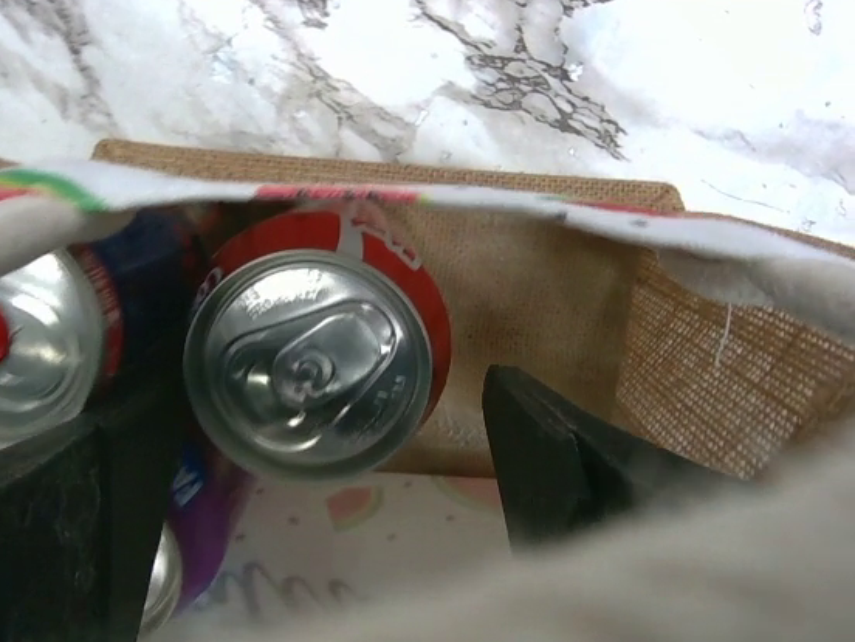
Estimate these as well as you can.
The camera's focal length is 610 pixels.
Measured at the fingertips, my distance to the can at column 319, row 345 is 2 centimeters.
